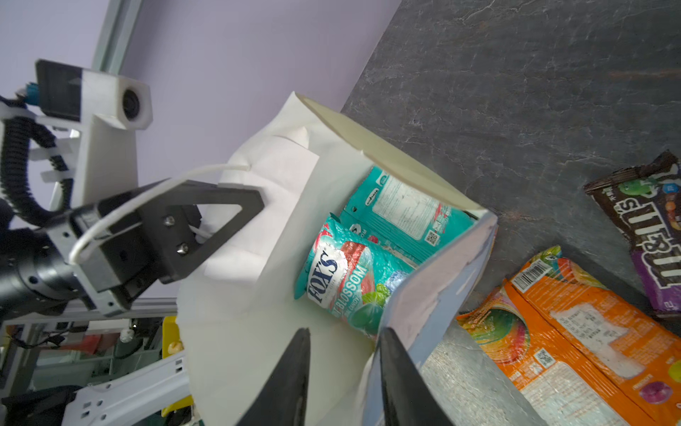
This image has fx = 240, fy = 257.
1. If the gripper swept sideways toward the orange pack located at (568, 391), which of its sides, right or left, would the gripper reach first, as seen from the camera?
Left.
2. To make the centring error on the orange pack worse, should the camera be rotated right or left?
Left.
